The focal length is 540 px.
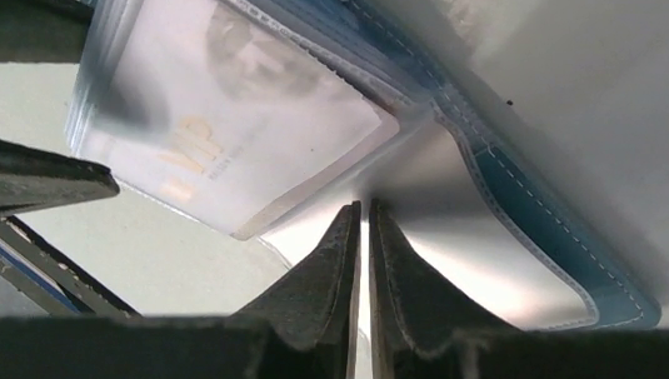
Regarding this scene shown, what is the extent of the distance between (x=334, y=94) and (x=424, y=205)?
0.042 meters

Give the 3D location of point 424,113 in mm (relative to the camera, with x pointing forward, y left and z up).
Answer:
(111, -19, 16)

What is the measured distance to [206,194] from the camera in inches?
5.91

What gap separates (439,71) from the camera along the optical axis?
0.366 ft

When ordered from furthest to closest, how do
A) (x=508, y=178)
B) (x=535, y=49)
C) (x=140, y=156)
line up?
(x=140, y=156) > (x=508, y=178) > (x=535, y=49)

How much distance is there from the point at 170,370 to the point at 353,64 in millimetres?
78

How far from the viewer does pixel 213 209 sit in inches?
6.16

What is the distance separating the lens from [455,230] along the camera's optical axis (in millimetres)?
135

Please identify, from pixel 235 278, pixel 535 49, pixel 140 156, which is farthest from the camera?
pixel 235 278

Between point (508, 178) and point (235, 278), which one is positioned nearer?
point (508, 178)

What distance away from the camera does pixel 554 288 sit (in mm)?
133

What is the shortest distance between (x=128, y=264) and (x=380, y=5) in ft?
0.759

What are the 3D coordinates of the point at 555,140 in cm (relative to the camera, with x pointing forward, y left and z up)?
(10.8, -4.6, 1.0)

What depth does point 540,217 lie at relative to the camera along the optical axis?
0.121m

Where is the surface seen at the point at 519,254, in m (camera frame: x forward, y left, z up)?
(0.131, -0.046, -0.016)

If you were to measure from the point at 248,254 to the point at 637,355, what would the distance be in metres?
0.191

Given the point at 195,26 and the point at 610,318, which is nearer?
the point at 195,26

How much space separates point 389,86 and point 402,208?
42mm

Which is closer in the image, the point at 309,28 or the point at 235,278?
the point at 309,28

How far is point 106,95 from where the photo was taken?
0.428 ft

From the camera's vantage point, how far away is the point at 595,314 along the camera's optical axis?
13.2 cm

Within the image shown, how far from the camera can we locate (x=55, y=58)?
147mm

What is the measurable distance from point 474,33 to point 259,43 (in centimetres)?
4.1
